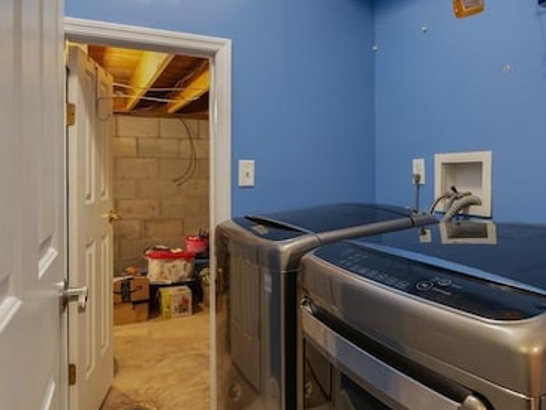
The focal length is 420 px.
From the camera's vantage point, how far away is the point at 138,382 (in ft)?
8.34

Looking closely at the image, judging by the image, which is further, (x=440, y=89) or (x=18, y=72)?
(x=440, y=89)

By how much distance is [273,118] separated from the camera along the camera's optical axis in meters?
1.98

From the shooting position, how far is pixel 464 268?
0.81 m

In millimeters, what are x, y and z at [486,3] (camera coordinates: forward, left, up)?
(1548, -832, 783)

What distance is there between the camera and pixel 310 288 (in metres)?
1.03

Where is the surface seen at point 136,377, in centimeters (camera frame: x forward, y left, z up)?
(259, 81, -103)

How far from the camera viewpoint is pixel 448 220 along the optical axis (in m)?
1.49

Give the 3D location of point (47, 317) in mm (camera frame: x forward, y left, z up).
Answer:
(826, 428, -212)

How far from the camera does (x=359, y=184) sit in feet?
7.15

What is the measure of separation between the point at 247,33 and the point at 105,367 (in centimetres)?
188

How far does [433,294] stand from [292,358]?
2.12 feet

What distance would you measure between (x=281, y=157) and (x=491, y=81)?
3.12 ft

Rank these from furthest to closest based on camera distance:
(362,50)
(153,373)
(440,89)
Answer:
(153,373)
(362,50)
(440,89)

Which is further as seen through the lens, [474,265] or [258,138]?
[258,138]

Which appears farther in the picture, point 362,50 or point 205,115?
point 205,115

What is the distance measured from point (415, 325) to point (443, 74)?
142cm

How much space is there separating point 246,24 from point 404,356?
5.43 ft

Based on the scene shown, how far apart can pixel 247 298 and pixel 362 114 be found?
122 cm

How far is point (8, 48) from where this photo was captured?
1.74 ft

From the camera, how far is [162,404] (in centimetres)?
229

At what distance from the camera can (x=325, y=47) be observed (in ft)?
6.77

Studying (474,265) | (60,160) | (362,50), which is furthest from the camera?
(362,50)
